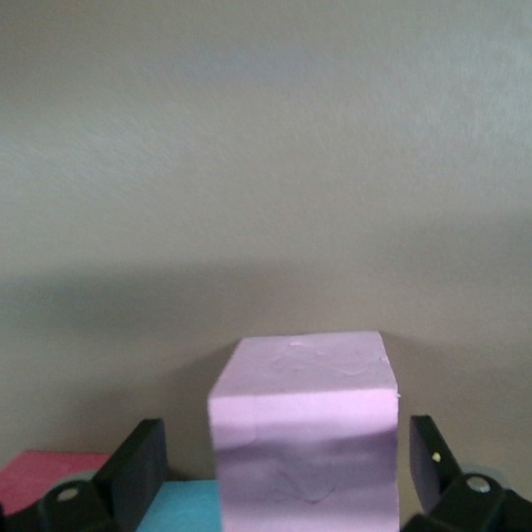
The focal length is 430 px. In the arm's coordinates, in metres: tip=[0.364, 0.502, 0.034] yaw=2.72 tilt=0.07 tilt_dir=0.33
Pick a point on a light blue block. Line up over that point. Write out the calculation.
Light blue block: at (185, 504)
Spot straight below the gripper: (289, 423)
Offset right in the image ≈ -0.051 m
Offset up in the image ≈ -0.052 m
Image right, in the arm's axes = (cos(yaw), sin(yaw)) = (cos(2.72), sin(2.72)) = (-0.912, 0.409)
Image up, in the arm's axes = (-sin(yaw), cos(yaw)) = (-0.409, -0.912)
Move = offset right × image right + offset up × image up = -0.051 × (-0.912, 0.409) + (-0.052) × (-0.409, -0.912) = (0.068, 0.027) m
Goal = tip + move = (0.364, 0.502) + (0.068, 0.027) = (0.432, 0.529) m
Length of the move = √(0.068² + 0.027²) = 0.073 m
Lined up before moving (within 0.02 m)? 0.073 ≥ 0.02, so no
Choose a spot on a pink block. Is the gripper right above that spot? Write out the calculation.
Pink block: at (304, 407)
Spot straight below the gripper: (289, 423)
Offset right in the image ≈ 0.008 m
Offset up in the image ≈ 0.020 m
Image right, in the arm's axes = (cos(yaw), sin(yaw)) = (cos(2.72), sin(2.72)) = (-0.912, 0.409)
Image up, in the arm's axes = (-sin(yaw), cos(yaw)) = (-0.409, -0.912)
Move = offset right × image right + offset up × image up = 0.008 × (-0.912, 0.409) + 0.020 × (-0.409, -0.912) = (-0.015, -0.015) m
Goal = tip + move = (0.364, 0.502) + (-0.015, -0.015) = (0.349, 0.487) m
Length of the move = √((-0.015)² + (-0.015)²) = 0.021 m
Lined up (within 0.02 m)? 0.021 ≥ 0.02, so no
